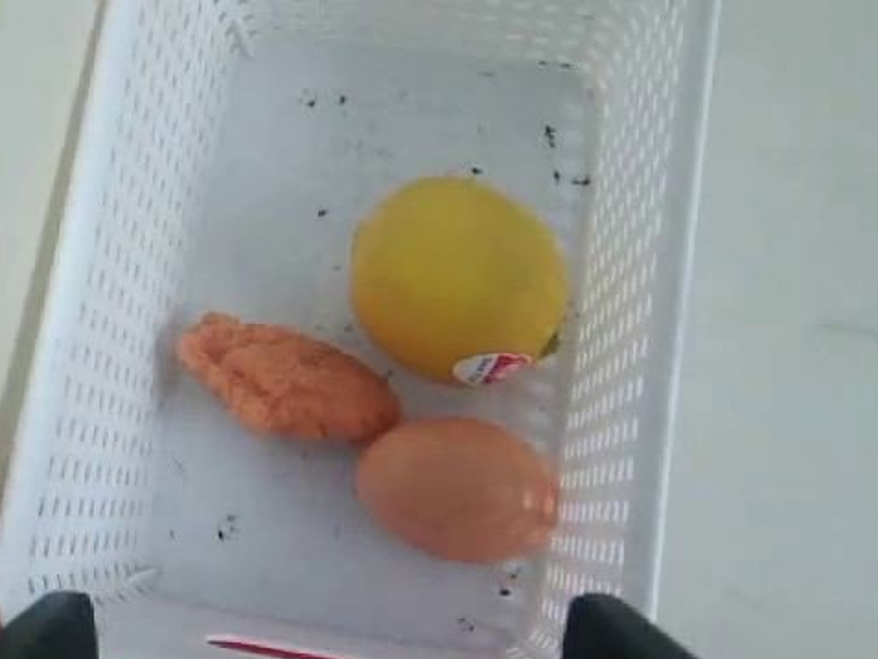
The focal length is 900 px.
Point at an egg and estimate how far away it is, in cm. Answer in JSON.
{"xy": [457, 486], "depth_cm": 25.3}
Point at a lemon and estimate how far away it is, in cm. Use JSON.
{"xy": [459, 277], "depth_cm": 24.6}
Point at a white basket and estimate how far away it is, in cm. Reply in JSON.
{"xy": [624, 369], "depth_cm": 22.8}
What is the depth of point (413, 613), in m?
0.28
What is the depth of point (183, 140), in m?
0.29
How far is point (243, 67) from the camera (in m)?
0.32
